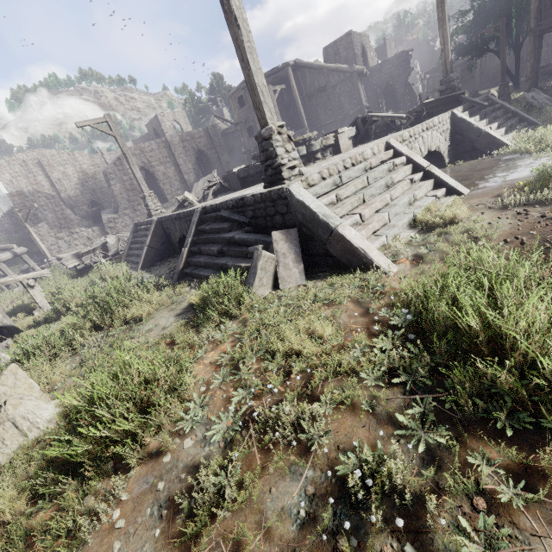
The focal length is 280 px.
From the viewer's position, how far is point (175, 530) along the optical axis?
2.01 m

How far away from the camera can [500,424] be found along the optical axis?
1854mm

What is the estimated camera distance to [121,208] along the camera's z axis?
2645cm

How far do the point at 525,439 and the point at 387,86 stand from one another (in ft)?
155

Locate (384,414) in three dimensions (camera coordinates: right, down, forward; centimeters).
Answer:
(89, 114, 227)

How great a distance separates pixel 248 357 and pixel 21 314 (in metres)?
11.2

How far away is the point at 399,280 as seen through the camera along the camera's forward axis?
404 cm

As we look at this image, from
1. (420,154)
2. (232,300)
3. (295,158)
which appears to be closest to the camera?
(232,300)

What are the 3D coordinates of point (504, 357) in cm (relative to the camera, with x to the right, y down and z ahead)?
(187, 67, 226)

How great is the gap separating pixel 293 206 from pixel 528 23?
105 feet

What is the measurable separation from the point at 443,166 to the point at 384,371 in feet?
30.7

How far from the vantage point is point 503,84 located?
19.0m

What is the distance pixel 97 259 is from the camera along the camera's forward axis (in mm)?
14312

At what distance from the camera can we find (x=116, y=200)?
1033 inches

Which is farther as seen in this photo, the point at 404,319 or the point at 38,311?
the point at 38,311

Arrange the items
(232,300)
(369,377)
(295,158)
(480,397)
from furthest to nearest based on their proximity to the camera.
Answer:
1. (295,158)
2. (232,300)
3. (369,377)
4. (480,397)

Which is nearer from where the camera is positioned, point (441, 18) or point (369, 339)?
point (369, 339)

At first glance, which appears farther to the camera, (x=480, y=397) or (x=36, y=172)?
(x=36, y=172)

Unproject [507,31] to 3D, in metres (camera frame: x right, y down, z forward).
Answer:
(18.72, -19.77, 22.31)

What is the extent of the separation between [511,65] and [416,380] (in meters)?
56.1

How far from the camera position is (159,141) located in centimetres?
2802

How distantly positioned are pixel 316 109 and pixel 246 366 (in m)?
30.0

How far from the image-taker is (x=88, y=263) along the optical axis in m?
14.4
